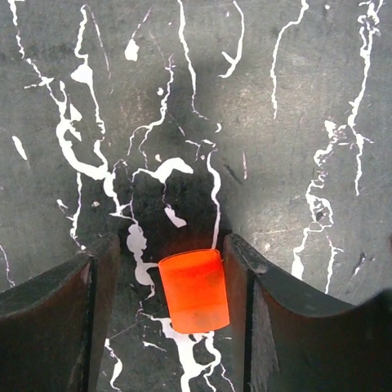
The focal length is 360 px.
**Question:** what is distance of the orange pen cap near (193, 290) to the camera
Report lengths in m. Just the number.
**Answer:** 0.141

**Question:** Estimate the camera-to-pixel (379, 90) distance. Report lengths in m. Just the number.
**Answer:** 0.141

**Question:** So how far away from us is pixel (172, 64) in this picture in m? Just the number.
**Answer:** 0.137

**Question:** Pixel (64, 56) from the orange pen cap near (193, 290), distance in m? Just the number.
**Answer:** 0.104

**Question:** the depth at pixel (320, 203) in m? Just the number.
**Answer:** 0.151

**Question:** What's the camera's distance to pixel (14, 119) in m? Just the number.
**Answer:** 0.139

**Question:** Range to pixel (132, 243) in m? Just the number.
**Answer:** 0.152

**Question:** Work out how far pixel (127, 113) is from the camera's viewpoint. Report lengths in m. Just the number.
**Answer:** 0.140

